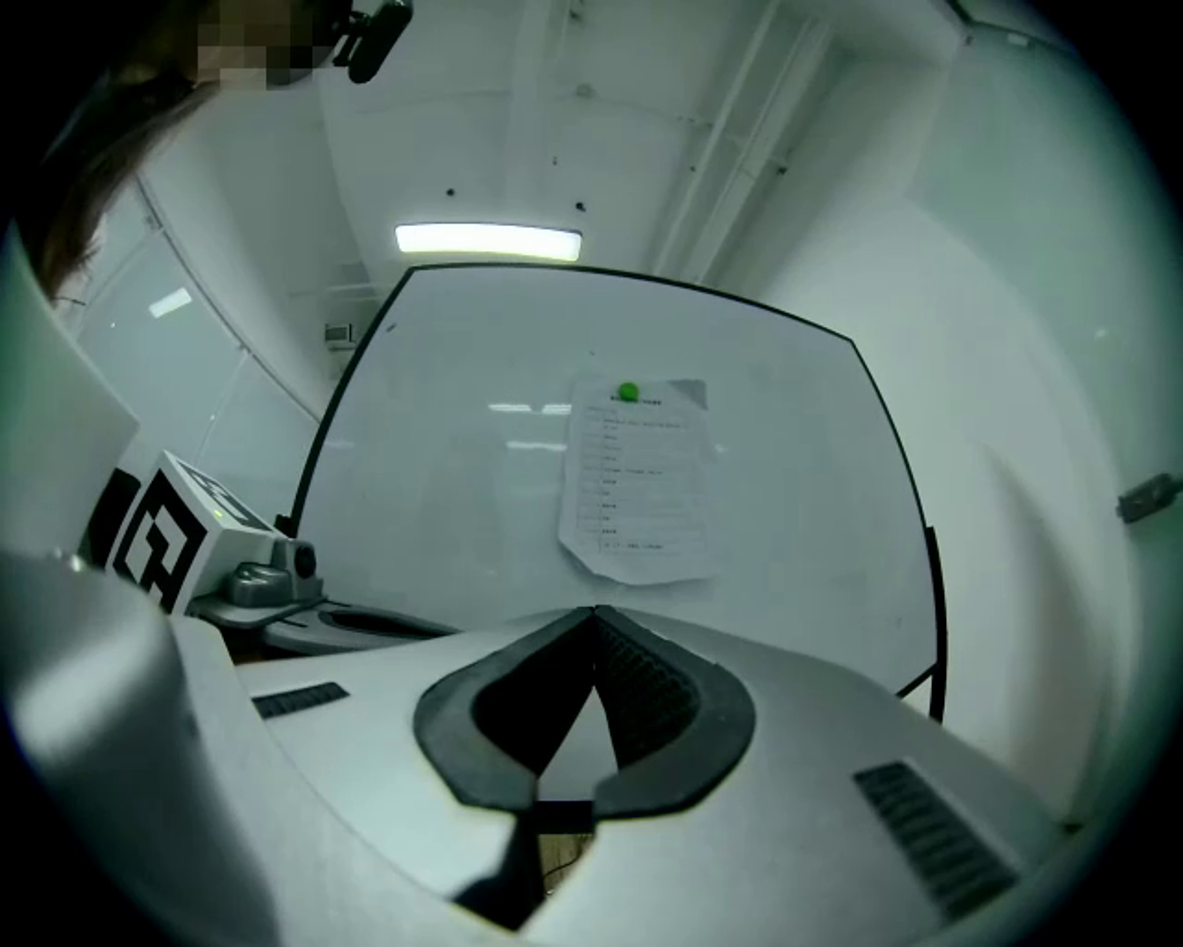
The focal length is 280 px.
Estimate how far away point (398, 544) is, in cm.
29.6
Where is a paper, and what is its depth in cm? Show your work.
Position in the image: (640, 483)
Edges: (562, 481), (712, 481)
Size in pixels = 712 − 562 = 150 px
True size ≈ 20.7 cm
Distance from the camera = focal length × true size ÷ size in pixels = 280 × 20.7 ÷ 150 = 38.6 cm
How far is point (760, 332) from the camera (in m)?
0.539
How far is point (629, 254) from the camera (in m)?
2.118
